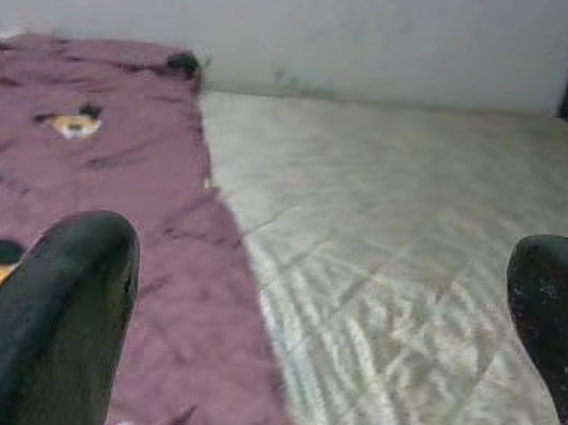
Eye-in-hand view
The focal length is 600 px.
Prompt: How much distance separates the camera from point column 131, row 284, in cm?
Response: 10.3

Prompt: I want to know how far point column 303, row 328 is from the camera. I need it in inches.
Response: 27.8

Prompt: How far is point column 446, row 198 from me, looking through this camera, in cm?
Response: 109.1

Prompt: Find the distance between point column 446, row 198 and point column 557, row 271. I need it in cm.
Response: 103.7

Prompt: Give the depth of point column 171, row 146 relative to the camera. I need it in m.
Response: 1.018

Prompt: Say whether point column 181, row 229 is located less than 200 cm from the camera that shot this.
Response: Yes

